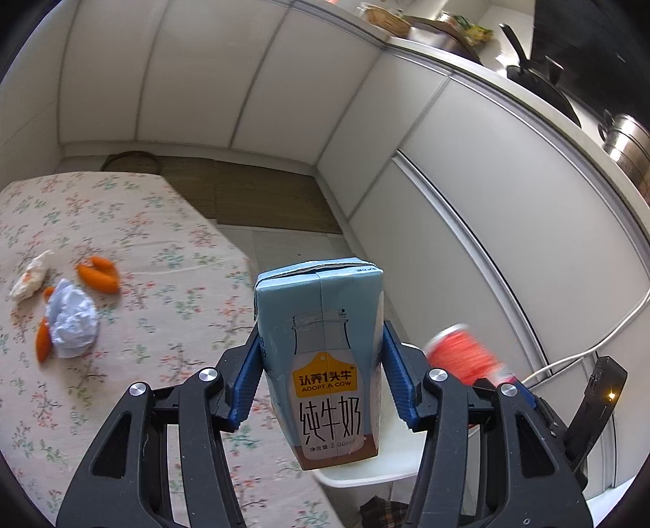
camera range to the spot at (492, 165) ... 0.44m
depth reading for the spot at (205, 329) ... 0.27m
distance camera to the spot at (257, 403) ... 0.24m
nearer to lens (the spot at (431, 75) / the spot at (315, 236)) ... the spot at (431, 75)
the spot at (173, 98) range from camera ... 0.61m
